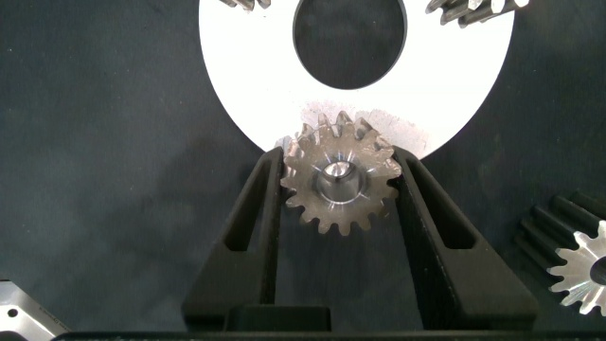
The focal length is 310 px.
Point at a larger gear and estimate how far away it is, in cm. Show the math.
Location: (342, 166)
Edge pixels: (297, 135), (380, 213)
Span in pixels = √((380 − 297)² + (213 − 135)²) = 114 px
Real span ≈ 3.9 cm
Distance = focal length × real span ÷ span in pixels = 310 × 3.9 ÷ 114 = 10.6 cm
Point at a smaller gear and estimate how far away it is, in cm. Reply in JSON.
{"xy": [583, 283], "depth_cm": 13.5}
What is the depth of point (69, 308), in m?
0.213
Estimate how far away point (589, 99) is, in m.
0.139
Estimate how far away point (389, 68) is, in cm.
14.2
